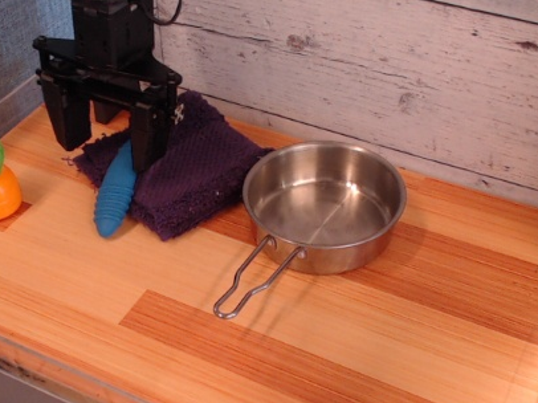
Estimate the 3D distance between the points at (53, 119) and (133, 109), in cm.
6.6
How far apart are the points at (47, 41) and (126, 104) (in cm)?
6.5
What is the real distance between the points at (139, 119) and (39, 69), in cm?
8.2
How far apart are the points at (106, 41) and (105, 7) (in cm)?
2.0
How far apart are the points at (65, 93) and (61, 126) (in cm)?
2.2
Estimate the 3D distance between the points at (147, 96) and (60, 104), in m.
0.063
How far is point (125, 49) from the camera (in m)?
0.474
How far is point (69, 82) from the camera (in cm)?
50.0
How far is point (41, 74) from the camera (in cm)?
49.5
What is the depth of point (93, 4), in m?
0.442
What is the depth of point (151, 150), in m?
0.492
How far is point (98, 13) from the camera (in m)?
0.452
